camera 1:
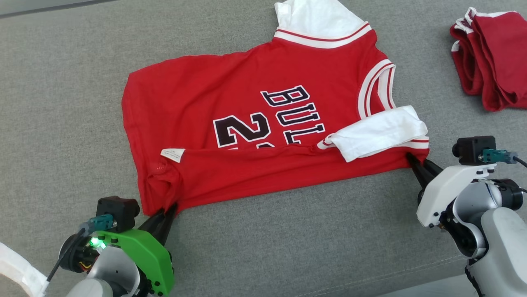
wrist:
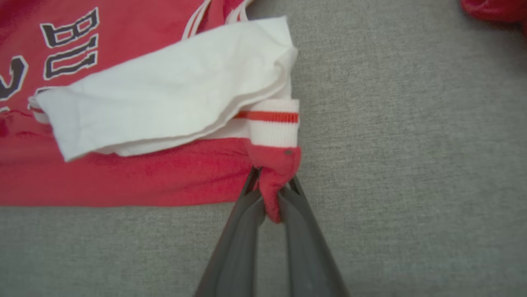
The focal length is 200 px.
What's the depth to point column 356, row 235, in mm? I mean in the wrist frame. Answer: 97
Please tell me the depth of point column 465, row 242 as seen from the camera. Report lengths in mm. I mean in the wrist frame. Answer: 90
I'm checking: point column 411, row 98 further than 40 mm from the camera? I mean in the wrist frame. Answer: Yes.
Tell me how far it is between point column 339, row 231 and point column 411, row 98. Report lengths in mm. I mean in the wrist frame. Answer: 81
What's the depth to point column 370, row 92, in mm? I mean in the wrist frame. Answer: 113
